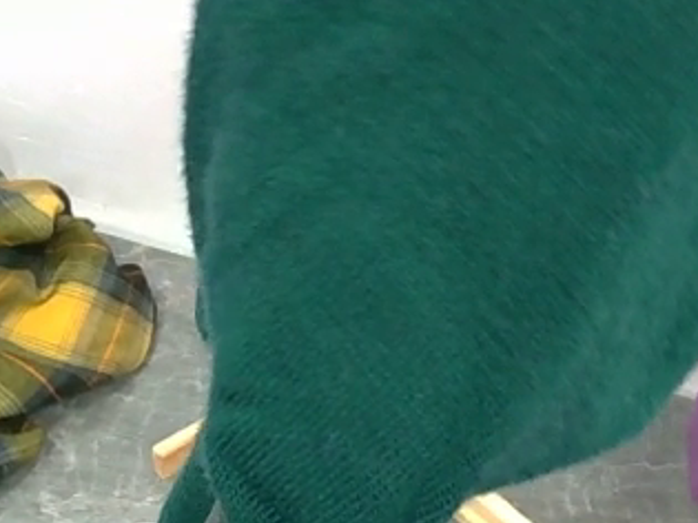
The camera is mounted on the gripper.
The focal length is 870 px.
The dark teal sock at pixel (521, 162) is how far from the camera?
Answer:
7.9 centimetres.
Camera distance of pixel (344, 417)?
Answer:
7.8 centimetres.
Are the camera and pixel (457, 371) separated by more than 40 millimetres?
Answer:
Yep.
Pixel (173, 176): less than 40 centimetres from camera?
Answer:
Nope.
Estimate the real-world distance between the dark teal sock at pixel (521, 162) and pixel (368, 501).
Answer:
3.4 centimetres.
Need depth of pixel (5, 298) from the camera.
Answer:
59.2 centimetres.
